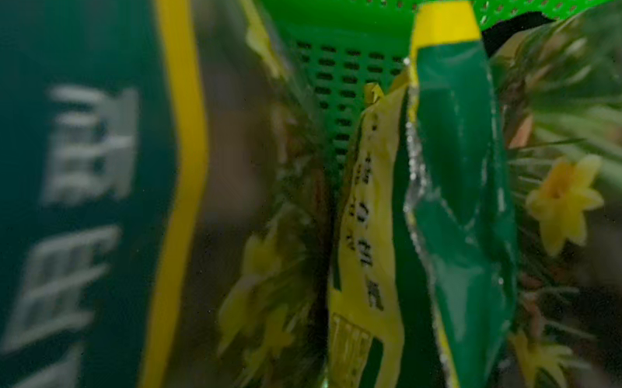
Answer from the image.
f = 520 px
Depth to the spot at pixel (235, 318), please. 9.8 centimetres, roughly.
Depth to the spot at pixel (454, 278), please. 7.5 centimetres, roughly.
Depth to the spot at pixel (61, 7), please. 5.7 centimetres, roughly.
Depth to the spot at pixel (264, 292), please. 10.8 centimetres, roughly.
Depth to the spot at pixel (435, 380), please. 8.5 centimetres, roughly.
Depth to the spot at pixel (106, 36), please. 6.1 centimetres, roughly.
